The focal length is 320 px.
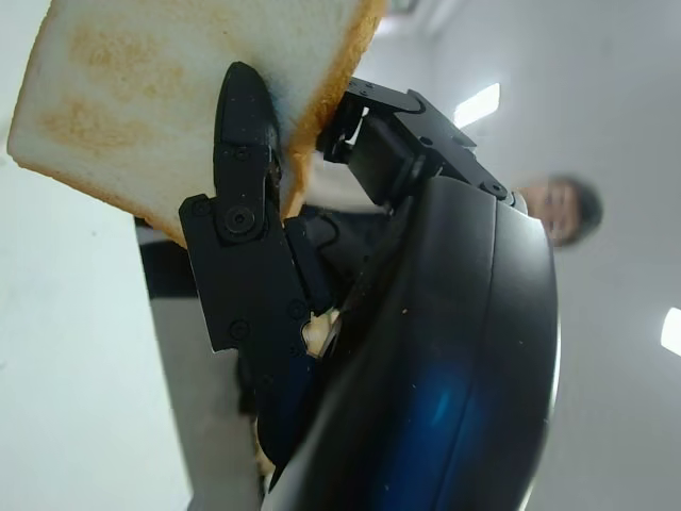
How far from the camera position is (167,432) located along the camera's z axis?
2.047 feet

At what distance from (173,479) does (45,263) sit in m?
0.526

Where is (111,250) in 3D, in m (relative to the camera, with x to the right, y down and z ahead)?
(-0.329, -0.001, 0.477)

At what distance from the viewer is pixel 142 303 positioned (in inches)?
21.82

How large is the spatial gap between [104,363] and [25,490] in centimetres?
16.7

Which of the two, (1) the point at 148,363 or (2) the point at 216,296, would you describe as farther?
(1) the point at 148,363

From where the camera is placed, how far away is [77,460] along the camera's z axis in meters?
0.389

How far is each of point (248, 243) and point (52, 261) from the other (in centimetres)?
42.3

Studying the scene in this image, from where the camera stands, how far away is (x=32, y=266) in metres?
0.342

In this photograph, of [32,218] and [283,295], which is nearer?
[283,295]

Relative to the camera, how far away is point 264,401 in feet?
0.219

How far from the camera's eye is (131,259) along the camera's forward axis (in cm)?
52.7

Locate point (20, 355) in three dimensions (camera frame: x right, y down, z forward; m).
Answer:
(-0.320, 0.107, 0.322)

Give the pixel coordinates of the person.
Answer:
(560, 208)

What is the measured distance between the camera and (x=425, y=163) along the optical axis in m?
0.095

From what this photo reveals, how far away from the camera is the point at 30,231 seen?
343 mm

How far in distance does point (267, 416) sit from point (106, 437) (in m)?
0.543

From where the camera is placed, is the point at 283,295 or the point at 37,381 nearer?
the point at 283,295
